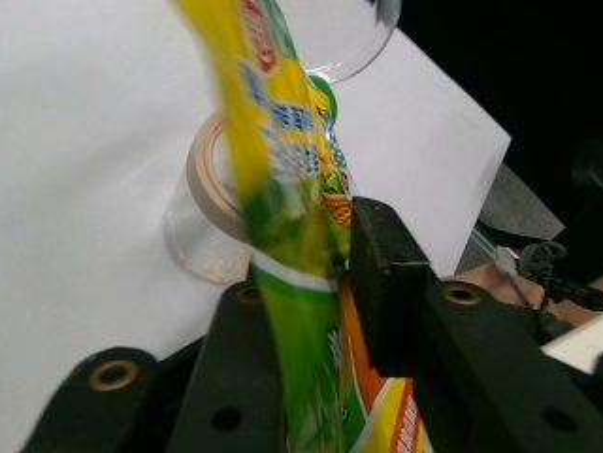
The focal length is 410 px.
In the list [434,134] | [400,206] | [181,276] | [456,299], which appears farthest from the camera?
[434,134]

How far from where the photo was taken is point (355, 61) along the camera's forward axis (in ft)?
0.722

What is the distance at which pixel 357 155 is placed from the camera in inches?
15.06

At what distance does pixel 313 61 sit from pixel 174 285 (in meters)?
0.161

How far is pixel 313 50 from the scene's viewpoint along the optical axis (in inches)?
8.74

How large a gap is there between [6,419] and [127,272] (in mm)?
94

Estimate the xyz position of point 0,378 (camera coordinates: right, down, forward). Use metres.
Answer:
(-0.154, 0.078, 0.204)

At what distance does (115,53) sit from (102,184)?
0.372 ft

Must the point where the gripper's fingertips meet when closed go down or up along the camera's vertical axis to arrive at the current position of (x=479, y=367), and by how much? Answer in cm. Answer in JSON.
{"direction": "down", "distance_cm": 1.8}

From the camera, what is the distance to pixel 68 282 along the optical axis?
0.770 feet

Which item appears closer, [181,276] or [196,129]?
[181,276]

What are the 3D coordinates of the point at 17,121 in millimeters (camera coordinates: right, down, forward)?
(-182, -67, 256)

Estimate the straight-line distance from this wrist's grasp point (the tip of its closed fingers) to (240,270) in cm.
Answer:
18.2

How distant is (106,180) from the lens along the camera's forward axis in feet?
0.879

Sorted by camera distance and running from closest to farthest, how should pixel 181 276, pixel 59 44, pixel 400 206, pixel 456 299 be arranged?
pixel 456 299
pixel 181 276
pixel 59 44
pixel 400 206

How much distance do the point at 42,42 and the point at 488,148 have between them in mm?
453

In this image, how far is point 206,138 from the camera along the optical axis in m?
0.206

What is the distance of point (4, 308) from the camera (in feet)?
0.707

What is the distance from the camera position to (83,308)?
233 mm

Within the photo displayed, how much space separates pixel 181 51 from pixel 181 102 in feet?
0.173

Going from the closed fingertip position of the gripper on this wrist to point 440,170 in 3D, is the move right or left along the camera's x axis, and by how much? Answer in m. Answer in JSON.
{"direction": "right", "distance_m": 0.137}

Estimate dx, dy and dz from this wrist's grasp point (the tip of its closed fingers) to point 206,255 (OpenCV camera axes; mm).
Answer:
(-72, 18, 165)

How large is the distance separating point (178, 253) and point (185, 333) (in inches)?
2.05

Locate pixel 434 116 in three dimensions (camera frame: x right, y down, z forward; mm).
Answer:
(148, -123, 459)

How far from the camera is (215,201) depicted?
19.5 centimetres

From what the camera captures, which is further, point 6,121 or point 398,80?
point 398,80
